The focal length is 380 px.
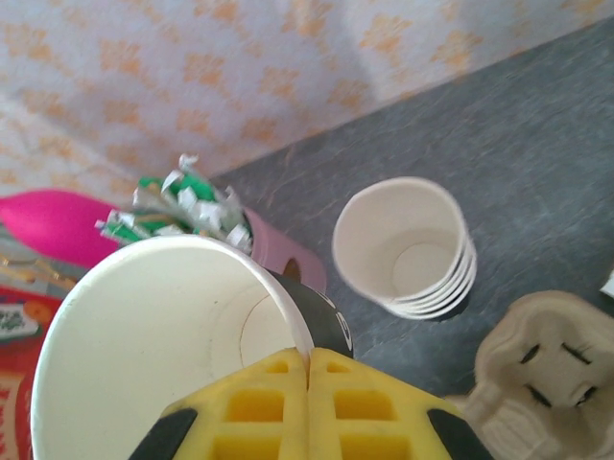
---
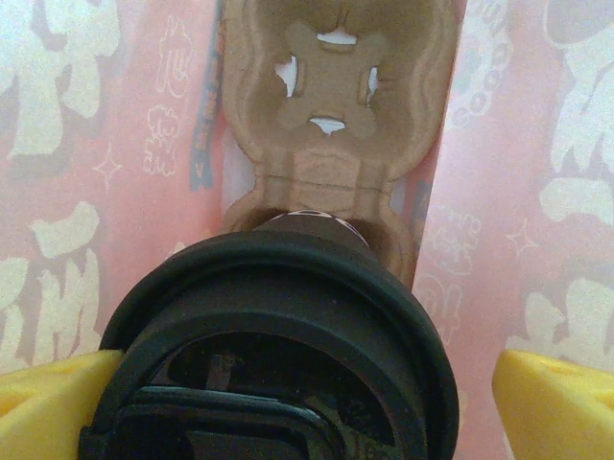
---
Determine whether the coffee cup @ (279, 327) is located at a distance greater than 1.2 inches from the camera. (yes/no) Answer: Yes
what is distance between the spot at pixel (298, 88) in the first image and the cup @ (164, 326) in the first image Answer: 16.6 inches
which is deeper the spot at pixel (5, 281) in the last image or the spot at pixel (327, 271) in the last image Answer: The spot at pixel (5, 281) in the last image
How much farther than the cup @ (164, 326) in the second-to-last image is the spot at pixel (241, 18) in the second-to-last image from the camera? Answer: 10.4 inches
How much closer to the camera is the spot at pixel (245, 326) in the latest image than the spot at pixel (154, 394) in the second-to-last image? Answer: 2.7 inches
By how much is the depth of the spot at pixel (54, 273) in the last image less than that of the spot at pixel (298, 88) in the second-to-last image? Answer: 11.0 inches
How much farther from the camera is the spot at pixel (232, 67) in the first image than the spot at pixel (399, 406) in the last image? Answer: 15.2 inches
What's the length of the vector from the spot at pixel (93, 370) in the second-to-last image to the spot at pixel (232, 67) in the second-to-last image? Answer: 16.5 inches
